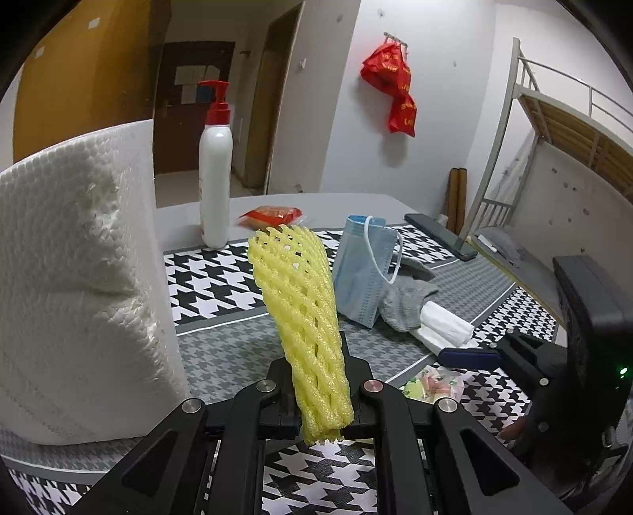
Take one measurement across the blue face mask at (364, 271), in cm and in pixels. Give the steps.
Actual size ~ 9.4 cm
Opposite edges: (350, 318), (380, 218)
Size in pixels = sqrt((380 - 350)**2 + (318 - 218)**2) = 104 px
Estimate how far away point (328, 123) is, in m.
1.172
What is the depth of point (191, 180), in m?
2.686
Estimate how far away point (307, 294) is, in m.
0.099
